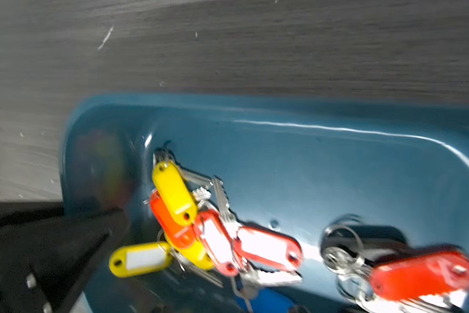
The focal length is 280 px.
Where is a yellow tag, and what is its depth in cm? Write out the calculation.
Position in the image: (169, 182)
Opposite edges: (158, 162), (190, 224)
Apparent size = √((190 − 158)² + (224 − 162)²) = 70 px
True size ≈ 4.8 cm
Depth = focal length × true size ÷ apparent size = 280 × 4.8 ÷ 70 = 19.2 cm
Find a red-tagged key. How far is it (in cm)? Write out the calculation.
Position in the image: (263, 246)
Opposite edges: (236, 238), (302, 258)
Apparent size = √((302 − 236)² + (258 − 238)²) = 69 px
True size ≈ 4.6 cm
Depth = focal length × true size ÷ apparent size = 280 × 4.6 ÷ 69 = 18.7 cm
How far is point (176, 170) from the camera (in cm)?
20.5
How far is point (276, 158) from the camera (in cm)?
17.8
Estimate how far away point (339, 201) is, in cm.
16.7
